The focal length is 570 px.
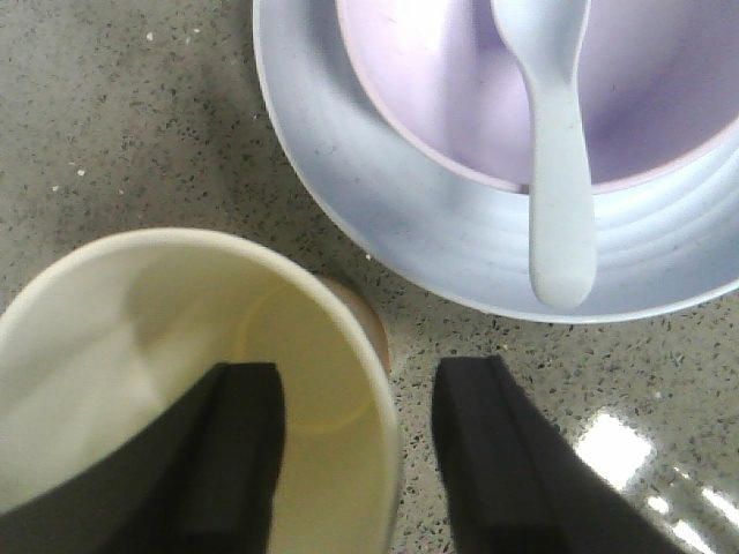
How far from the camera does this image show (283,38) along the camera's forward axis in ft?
0.747

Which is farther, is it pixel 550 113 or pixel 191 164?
pixel 191 164

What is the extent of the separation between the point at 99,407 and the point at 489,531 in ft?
0.384

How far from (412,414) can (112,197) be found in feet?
0.544

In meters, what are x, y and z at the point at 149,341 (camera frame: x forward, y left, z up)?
(0.163, 0.059, -0.025)

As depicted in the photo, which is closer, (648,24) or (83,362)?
(83,362)

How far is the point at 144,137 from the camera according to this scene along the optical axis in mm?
261

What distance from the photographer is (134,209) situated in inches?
10.27

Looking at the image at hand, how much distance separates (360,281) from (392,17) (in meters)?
0.105

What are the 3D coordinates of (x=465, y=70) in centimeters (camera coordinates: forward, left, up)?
(22.1, -4.2, 7.0)

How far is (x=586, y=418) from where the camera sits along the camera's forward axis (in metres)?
0.228

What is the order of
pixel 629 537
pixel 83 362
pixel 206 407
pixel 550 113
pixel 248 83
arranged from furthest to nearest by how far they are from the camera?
pixel 248 83 → pixel 550 113 → pixel 83 362 → pixel 206 407 → pixel 629 537

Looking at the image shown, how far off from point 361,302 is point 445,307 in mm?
35

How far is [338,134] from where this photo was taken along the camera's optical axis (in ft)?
0.760

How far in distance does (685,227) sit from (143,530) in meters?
0.207

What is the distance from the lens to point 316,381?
185 mm

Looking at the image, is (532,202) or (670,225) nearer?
(532,202)

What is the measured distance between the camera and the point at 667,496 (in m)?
0.222

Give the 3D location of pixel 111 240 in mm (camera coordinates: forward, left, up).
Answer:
(117, 50, 3)

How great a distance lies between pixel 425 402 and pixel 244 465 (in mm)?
170

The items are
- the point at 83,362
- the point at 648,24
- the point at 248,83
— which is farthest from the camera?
the point at 248,83

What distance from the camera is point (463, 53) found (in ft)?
0.727

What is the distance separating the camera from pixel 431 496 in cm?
23.6
